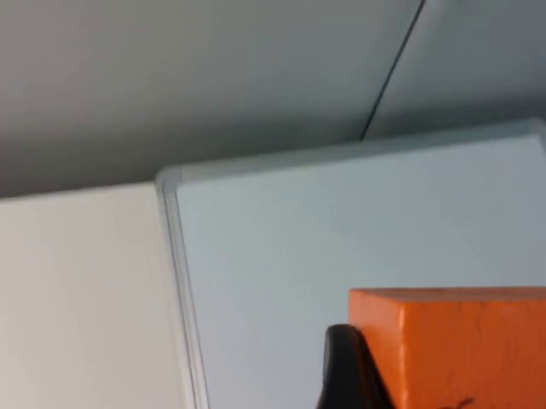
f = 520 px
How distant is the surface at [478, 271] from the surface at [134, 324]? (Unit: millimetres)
297
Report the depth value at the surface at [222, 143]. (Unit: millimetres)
549
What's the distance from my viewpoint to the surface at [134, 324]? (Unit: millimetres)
430
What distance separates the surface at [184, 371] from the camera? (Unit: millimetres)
416
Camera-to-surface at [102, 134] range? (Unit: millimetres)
502
